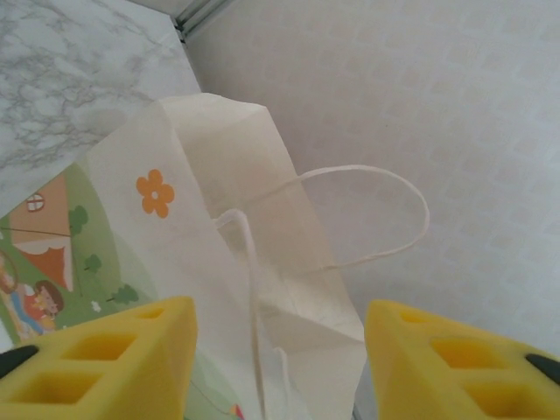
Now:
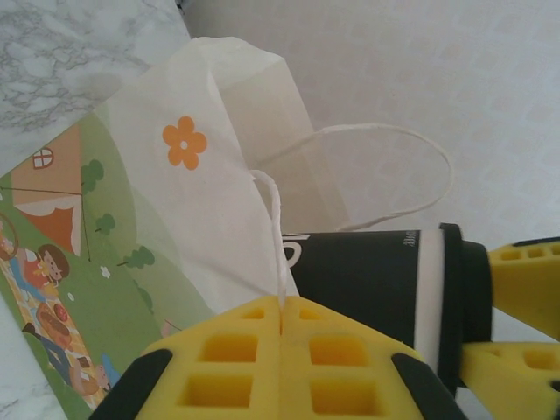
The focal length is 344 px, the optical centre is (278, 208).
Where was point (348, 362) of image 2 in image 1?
on the gripper
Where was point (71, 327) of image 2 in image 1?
hidden
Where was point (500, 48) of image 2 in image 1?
[487, 83]
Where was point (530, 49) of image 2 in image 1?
[515, 85]
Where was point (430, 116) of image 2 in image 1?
[423, 147]
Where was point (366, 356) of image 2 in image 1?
on the gripper
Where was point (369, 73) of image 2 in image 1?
[363, 105]
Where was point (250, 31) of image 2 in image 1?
[250, 64]
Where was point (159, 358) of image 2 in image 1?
on the gripper
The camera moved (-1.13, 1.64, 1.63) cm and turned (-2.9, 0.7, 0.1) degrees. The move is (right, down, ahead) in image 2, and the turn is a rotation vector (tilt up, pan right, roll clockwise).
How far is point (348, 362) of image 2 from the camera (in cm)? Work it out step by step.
Same point in image 1: it moves with the camera, so can't triangulate
Estimated depth ≈ 7.2 cm
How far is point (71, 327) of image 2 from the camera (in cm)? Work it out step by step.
Same point in image 1: hidden, so can't triangulate
Estimated depth ≈ 25.6 cm
